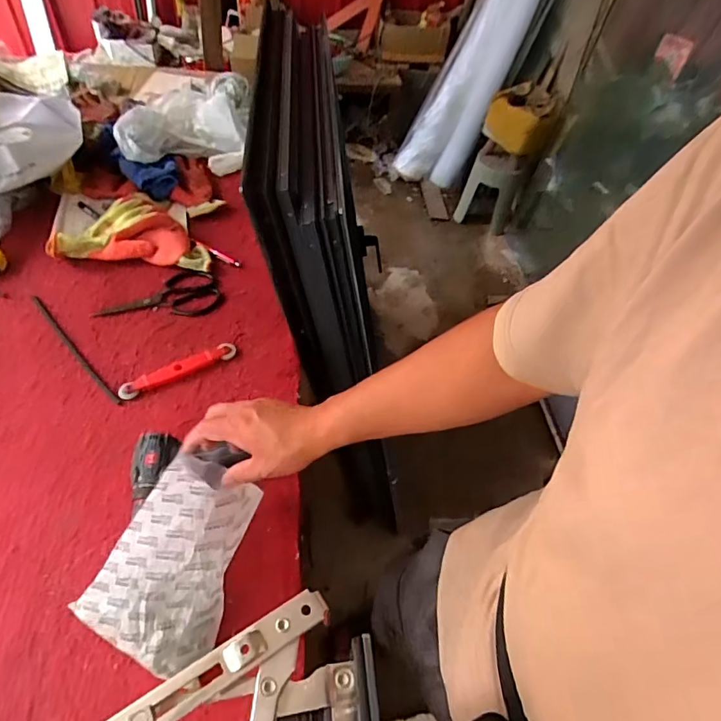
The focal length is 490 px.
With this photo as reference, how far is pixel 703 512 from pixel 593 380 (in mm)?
111

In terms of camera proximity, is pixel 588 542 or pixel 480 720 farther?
pixel 480 720

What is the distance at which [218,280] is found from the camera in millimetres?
963

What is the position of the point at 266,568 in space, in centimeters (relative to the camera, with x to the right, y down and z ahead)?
(-12.3, 27.3, 62.4)

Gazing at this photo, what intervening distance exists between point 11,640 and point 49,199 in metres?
0.93

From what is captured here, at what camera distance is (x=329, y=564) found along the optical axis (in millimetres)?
1436

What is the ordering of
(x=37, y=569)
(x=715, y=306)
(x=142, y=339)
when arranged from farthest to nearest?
(x=142, y=339) → (x=37, y=569) → (x=715, y=306)

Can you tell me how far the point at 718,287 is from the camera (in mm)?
234

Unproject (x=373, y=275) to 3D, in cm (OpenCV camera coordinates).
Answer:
(5.7, -38.8, 227.8)

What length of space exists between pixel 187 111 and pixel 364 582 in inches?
53.95

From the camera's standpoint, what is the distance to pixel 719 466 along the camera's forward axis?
22.3cm

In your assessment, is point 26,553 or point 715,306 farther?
point 26,553

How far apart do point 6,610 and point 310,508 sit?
933 mm

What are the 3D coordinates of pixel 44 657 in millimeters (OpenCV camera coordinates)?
(-366, 344, 541)

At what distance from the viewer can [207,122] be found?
1227 mm

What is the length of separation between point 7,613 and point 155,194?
0.85 metres

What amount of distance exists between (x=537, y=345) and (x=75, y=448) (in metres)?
0.66

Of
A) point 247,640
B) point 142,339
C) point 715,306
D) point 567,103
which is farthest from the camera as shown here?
point 567,103

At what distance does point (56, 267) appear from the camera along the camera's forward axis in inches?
37.64

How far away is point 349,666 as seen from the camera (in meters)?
0.28

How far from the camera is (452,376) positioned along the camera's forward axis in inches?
18.89

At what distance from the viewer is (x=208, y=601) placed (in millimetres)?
527
